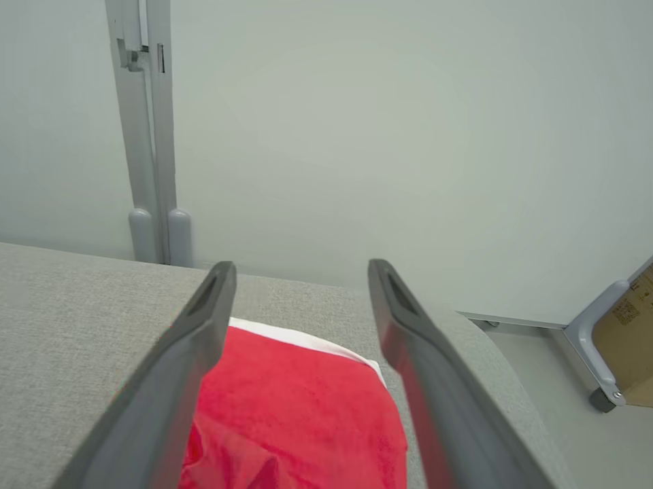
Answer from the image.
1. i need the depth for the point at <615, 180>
52.2 cm.
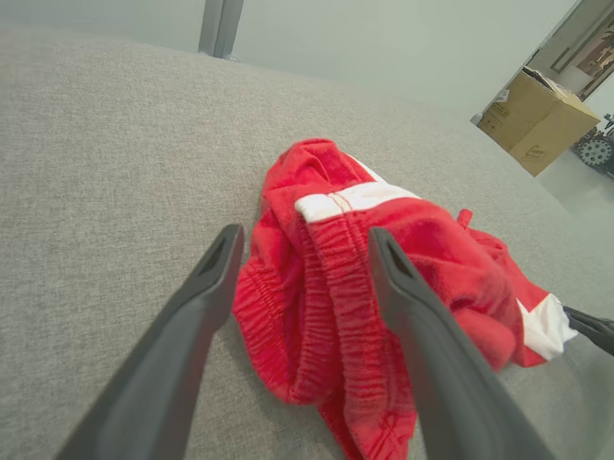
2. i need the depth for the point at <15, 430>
9.5 cm.
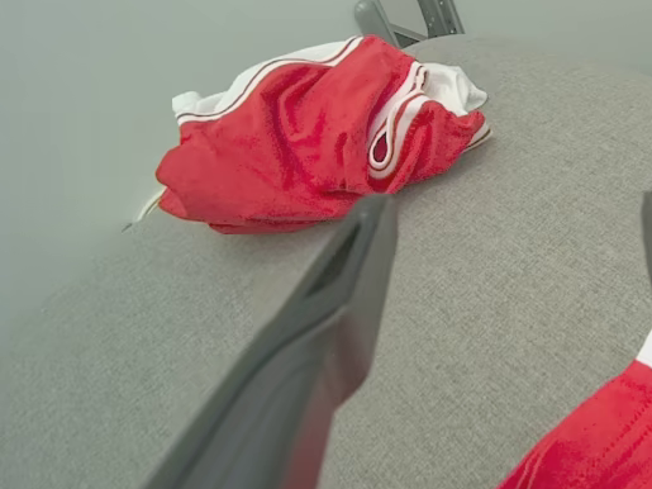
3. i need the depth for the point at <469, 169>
32.8 cm.
